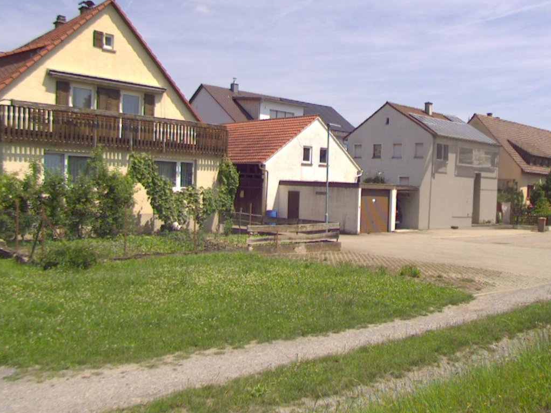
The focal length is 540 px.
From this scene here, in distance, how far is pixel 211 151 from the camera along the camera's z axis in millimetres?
23086

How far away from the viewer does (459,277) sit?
12.6 metres

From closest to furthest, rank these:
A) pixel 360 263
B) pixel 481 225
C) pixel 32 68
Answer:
1. pixel 360 263
2. pixel 32 68
3. pixel 481 225

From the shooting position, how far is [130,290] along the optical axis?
921 centimetres

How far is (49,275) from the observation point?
10787 mm

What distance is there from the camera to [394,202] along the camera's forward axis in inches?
1125

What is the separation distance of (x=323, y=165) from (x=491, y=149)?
21742mm

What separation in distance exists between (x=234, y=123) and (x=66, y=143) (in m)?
20.5

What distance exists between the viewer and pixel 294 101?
53.8 meters

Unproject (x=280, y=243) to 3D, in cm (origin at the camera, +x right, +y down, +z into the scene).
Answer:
(16, 112, 1679)

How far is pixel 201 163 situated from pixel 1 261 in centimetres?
1169

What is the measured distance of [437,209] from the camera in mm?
42339

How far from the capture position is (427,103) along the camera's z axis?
4688cm

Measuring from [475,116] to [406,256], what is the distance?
43964 millimetres

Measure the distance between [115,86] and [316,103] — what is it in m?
36.0

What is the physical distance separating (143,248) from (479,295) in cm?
989

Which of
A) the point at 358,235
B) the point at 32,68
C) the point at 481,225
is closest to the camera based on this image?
the point at 32,68

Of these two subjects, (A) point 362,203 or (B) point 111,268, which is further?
(A) point 362,203

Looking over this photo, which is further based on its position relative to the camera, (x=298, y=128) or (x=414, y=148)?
(x=414, y=148)

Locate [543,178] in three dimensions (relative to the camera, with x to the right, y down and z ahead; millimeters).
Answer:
(27892, -2782, 54997)

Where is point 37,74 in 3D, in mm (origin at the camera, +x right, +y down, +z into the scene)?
(-9001, -4792, 20463)

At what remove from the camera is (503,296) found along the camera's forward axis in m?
10.4

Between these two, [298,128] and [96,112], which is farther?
[298,128]
